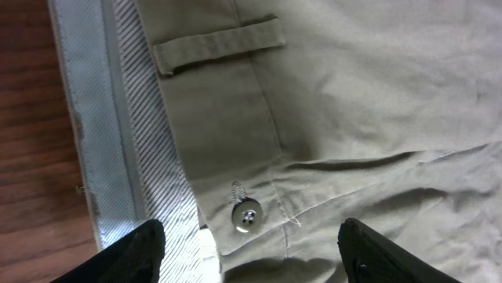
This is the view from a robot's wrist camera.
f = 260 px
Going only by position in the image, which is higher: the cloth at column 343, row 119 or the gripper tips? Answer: the cloth at column 343, row 119
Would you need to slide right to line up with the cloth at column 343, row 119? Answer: yes
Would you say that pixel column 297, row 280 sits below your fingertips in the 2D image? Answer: yes
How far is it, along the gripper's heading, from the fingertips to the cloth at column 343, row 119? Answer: 4.9 centimetres
